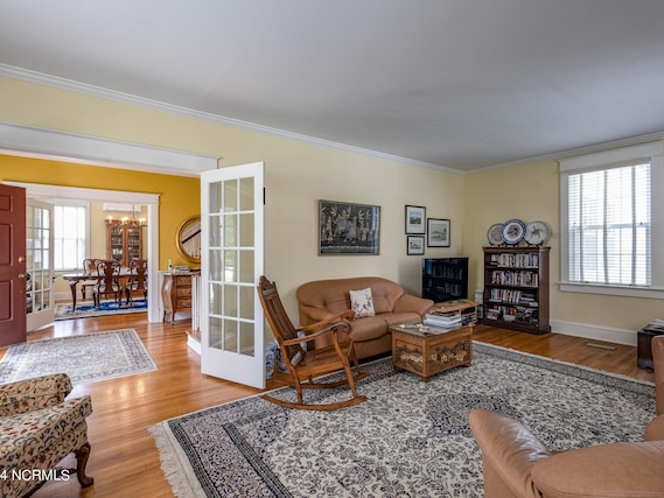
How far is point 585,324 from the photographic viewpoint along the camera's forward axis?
4.81m

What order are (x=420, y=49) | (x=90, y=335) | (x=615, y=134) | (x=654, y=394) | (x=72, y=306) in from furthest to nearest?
1. (x=72, y=306)
2. (x=90, y=335)
3. (x=615, y=134)
4. (x=654, y=394)
5. (x=420, y=49)

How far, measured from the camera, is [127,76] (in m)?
2.81

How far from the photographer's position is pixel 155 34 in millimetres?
2262

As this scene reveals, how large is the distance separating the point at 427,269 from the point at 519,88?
9.51 feet

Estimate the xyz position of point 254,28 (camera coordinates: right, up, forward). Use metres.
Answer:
(-0.49, 1.40, 2.20)

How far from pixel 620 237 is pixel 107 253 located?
10706 mm

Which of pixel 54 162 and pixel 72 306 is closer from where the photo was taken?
pixel 54 162

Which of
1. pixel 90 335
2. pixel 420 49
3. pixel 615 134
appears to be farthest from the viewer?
pixel 90 335

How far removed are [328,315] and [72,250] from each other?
826 centimetres

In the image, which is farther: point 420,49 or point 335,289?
point 335,289

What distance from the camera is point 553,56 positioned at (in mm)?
2485

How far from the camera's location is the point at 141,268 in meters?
7.65

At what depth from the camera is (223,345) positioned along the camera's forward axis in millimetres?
3459

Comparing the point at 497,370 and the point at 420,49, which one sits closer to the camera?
the point at 420,49

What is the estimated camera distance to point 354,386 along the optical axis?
2821 mm

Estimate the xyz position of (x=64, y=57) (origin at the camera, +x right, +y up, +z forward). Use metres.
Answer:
(-1.93, 1.39, 2.54)

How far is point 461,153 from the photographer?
16.7ft

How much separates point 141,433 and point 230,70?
2.75 meters

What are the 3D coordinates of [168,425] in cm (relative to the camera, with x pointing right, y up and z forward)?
(-117, -126, 250)

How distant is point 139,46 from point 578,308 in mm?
5915

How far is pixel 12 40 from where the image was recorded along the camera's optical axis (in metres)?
2.33

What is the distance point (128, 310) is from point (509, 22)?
762 centimetres
